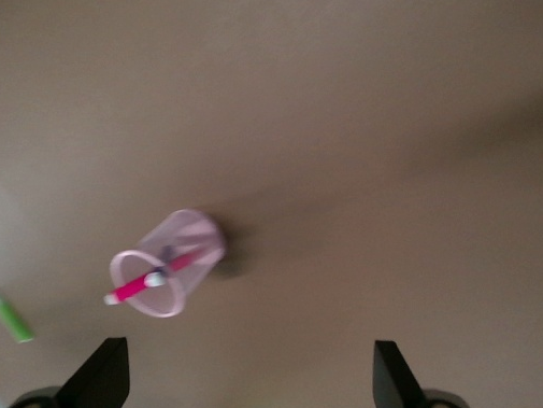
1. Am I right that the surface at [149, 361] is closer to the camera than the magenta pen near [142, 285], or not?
no
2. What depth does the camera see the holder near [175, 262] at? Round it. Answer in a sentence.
The holder near [175, 262] sits about 46 cm away.
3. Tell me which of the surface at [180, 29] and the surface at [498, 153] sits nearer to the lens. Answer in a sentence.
The surface at [498, 153] is closest.
